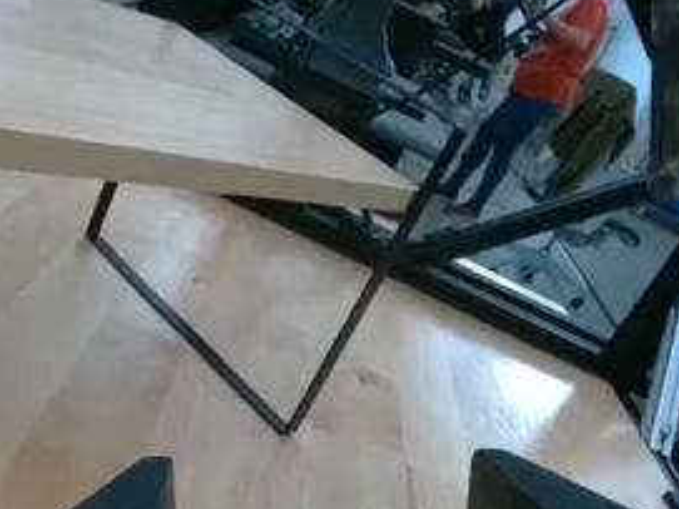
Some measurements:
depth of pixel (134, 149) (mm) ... 246
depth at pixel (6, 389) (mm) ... 343
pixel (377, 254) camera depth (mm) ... 747
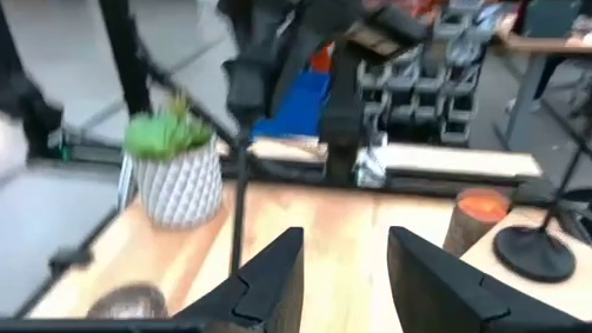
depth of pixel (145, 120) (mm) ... 579
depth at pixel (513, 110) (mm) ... 2460
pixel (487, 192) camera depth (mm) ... 537
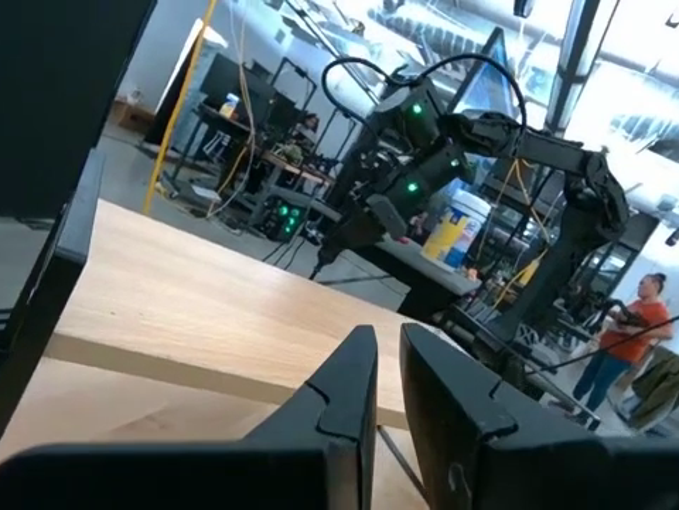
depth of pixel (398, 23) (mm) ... 4552
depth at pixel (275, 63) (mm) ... 5247
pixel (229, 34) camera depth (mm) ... 5127
